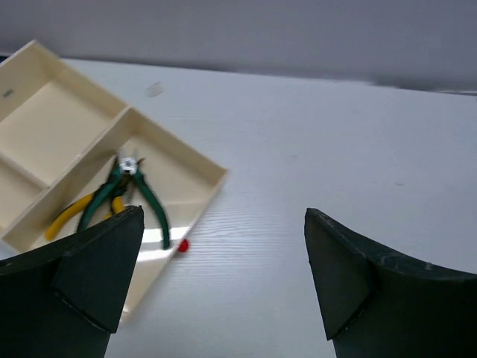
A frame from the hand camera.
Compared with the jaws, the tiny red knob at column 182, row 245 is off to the left.
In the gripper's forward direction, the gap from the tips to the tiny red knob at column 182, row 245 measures 10 cm.
